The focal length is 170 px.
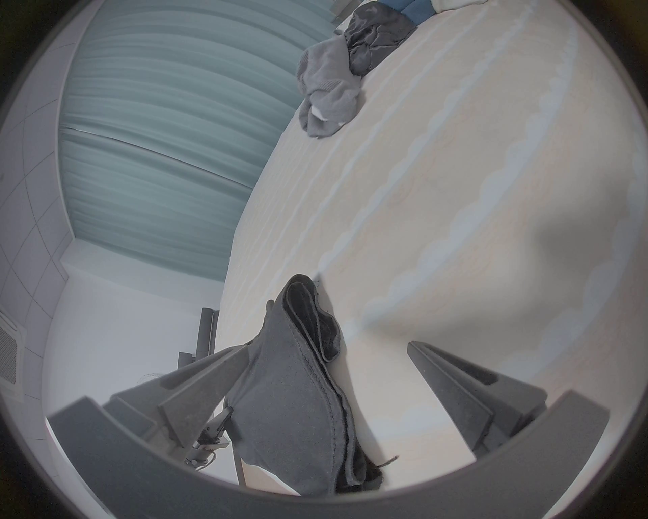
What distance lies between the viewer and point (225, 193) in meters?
1.456

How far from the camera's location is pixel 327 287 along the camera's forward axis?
169 millimetres

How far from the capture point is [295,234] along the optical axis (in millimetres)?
273

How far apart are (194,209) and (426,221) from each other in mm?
2019

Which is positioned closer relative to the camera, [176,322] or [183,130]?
[183,130]

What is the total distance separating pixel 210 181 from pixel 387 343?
5.885ft

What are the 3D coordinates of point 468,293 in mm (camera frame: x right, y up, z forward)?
(76, -17, 75)

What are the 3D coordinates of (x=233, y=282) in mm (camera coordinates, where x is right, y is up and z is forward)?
(-384, -95, 695)

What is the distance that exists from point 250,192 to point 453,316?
1747 mm

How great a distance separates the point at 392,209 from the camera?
13.1cm

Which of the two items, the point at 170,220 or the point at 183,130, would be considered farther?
the point at 170,220

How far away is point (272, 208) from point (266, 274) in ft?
0.669

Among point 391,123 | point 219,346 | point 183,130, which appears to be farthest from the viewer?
point 183,130

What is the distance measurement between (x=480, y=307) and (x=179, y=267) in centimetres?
287.5

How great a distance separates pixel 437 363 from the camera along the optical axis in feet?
0.199

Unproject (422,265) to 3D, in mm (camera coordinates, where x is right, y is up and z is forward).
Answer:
(62, -3, 101)

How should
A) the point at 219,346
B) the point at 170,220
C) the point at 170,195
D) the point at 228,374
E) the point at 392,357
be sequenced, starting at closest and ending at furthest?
the point at 228,374, the point at 392,357, the point at 219,346, the point at 170,195, the point at 170,220

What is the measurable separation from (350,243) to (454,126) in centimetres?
13.3

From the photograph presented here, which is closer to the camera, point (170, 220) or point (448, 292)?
point (448, 292)

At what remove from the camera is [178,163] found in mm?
1113

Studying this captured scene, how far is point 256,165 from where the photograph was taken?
4.356 feet

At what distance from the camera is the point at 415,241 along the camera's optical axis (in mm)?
109

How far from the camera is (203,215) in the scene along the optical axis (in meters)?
1.571
